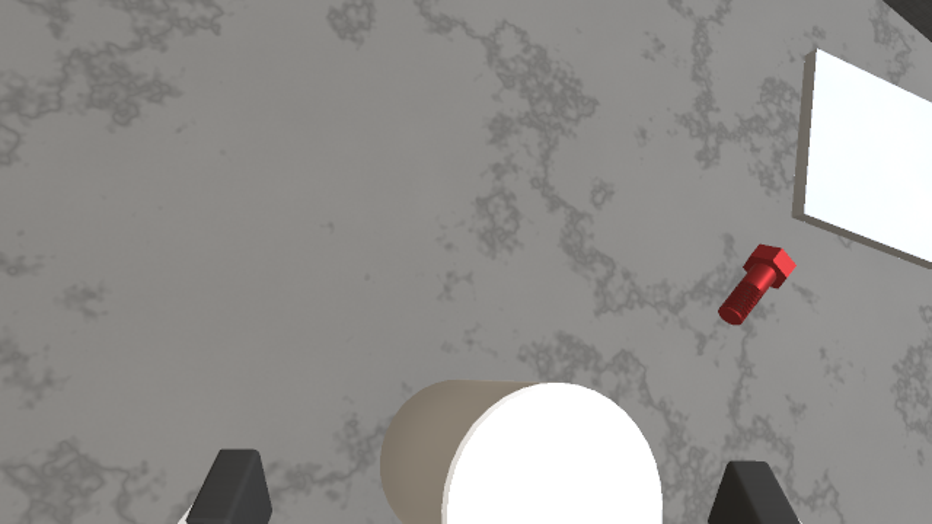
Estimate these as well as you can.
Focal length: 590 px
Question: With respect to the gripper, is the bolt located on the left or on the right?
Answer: right

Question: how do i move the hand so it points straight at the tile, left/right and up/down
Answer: right 14 cm; up 1 cm

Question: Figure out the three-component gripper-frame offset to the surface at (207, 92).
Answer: left 7 cm; up 5 cm; forward 8 cm

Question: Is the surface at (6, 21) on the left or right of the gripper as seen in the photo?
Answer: left

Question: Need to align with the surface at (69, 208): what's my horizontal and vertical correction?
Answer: left 10 cm; up 3 cm

